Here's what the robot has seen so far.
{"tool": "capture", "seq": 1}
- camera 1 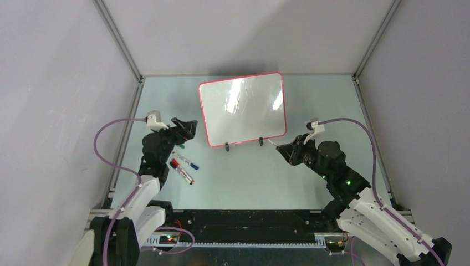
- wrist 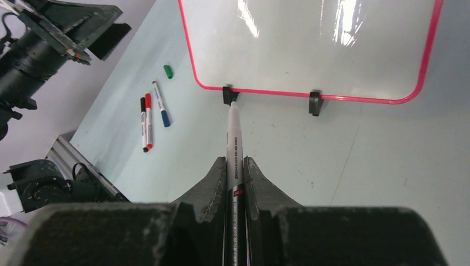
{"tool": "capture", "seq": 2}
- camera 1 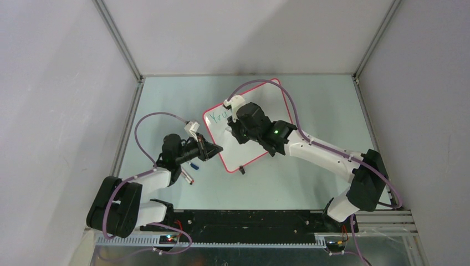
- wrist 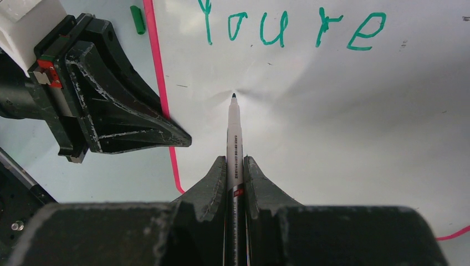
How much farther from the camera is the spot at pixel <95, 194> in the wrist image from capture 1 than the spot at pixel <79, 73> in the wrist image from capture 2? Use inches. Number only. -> 13.3
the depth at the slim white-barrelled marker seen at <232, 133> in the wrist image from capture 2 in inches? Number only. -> 6.2
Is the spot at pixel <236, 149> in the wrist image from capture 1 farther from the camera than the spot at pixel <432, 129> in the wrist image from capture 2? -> no
